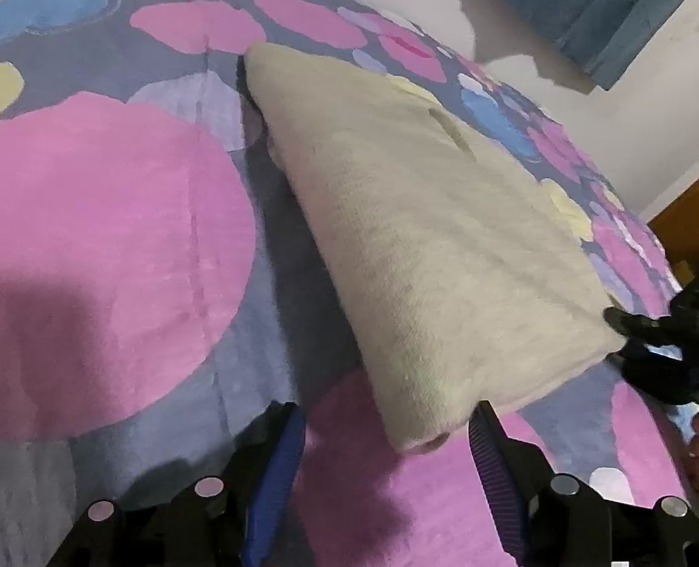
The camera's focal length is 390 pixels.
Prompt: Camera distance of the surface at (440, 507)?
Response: 4.6 in

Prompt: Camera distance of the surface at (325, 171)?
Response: 5.9 in

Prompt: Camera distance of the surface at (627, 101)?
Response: 39.6 in

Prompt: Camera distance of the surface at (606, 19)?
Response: 23.5 in

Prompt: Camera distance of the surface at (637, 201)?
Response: 66.4 in

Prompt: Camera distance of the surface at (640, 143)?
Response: 48.9 in

